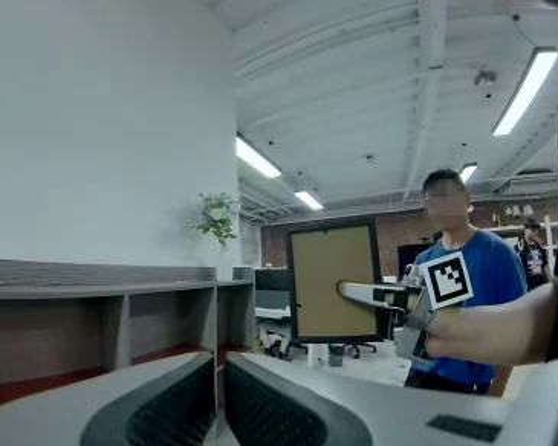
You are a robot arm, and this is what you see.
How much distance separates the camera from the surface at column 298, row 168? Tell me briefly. Depth: 13.1 ft.
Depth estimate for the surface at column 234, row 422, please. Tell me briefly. Looks like 0.3 ft.
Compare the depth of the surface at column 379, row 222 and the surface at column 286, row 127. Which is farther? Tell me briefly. I'd go with the surface at column 379, row 222.
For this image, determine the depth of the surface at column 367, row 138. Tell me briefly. It's roughly 10.5 ft from the lens.
